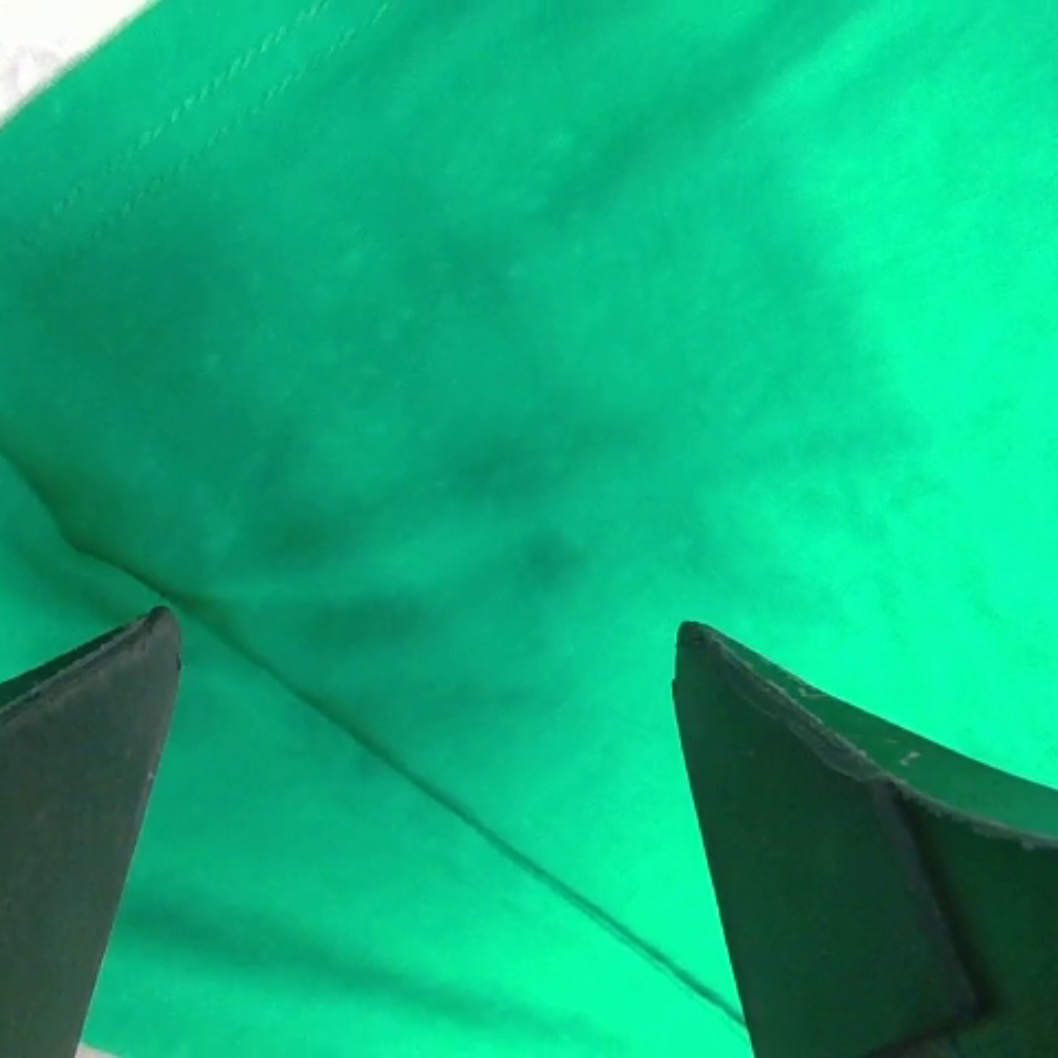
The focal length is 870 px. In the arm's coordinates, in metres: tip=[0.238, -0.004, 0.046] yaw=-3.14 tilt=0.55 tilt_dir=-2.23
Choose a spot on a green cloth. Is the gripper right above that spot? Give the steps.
Green cloth: pixel (448, 347)
Going straight down, the gripper lands at: (371, 550)
Gap right in the picture ~ 0.016 m
Gap up in the picture ~ 0.042 m
Picture right, in the arm's axes = (cos(yaw), sin(yaw)) = (cos(-3.14), sin(-3.14)) = (-1.000, -0.002)
Picture up, in the arm's axes = (-sin(yaw), cos(yaw)) = (0.002, -1.000)
Move = gap right * picture right + gap up * picture up = 0.016 * (-1.000, -0.002) + 0.042 * (0.002, -1.000) = (-0.016, -0.042) m
Target = tip + move = (0.238, -0.004) + (-0.016, -0.042) = (0.222, -0.046) m
Distance to move = sqrt((-0.016)**2 + (-0.042)**2) = 0.045 m
Lined up (within 0.02 m)? 0.045 >= 0.02, so no
